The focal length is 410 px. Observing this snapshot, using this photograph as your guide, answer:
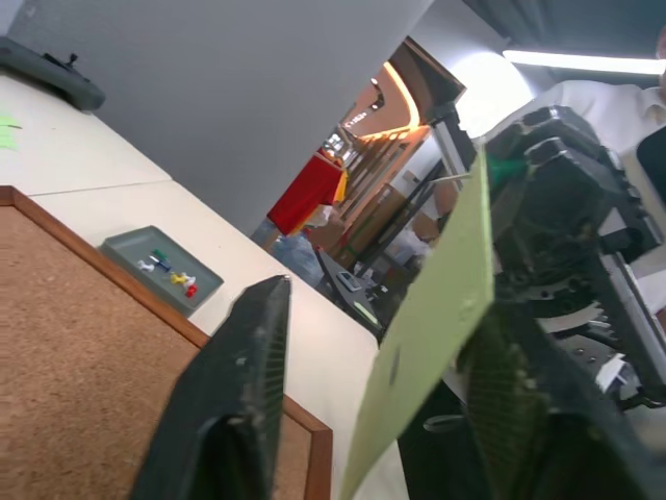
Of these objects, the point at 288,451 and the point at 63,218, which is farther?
the point at 63,218

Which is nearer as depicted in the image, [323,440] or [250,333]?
[250,333]

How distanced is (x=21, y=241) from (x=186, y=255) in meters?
0.158

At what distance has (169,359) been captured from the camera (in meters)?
0.257

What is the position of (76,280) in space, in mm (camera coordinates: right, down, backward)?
(-160, 16, -256)

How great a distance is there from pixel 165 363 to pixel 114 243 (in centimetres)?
12.9

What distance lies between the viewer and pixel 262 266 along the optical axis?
557mm

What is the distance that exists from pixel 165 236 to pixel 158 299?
0.117 metres

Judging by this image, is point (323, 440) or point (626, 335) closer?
point (626, 335)

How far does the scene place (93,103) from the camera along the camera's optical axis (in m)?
0.583

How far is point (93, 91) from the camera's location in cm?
57.7

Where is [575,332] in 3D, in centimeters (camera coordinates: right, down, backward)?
(11.0, 3.5, -18.5)

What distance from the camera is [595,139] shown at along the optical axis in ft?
0.442

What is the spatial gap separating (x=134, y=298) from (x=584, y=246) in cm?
26.8

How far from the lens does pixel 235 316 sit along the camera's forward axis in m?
0.079

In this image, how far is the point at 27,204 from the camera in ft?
0.923

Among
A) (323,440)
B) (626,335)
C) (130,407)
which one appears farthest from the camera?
(323,440)

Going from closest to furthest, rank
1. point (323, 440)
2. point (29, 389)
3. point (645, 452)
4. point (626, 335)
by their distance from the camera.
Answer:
1. point (645, 452)
2. point (626, 335)
3. point (29, 389)
4. point (323, 440)

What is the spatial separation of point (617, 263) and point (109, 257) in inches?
12.77

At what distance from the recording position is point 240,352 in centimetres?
6.8

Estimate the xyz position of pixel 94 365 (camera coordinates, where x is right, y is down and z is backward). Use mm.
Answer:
(-124, 57, -212)

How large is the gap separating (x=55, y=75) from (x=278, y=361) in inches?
24.77

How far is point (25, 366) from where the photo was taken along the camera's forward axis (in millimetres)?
185
